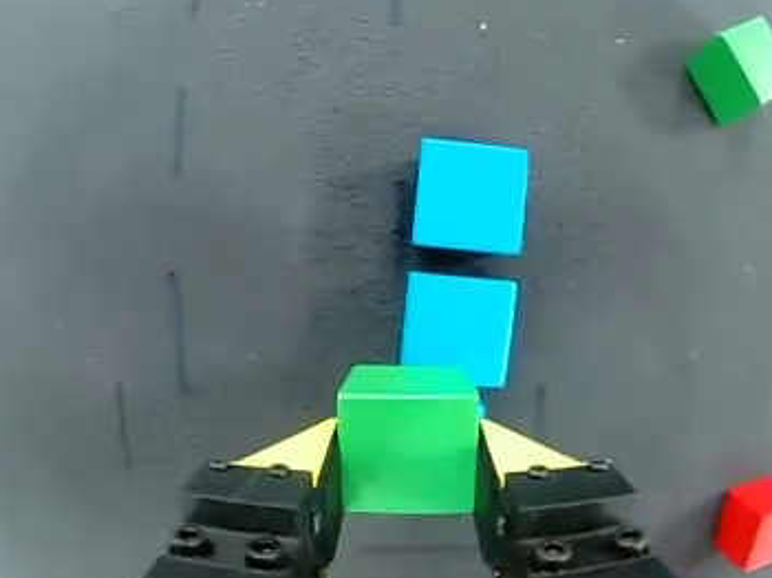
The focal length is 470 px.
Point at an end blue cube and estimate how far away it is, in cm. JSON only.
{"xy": [470, 190], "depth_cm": 12.5}
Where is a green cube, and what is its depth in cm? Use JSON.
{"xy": [742, 69], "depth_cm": 12.3}
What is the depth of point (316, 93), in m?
0.157
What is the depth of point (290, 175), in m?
0.156
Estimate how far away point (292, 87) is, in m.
0.157
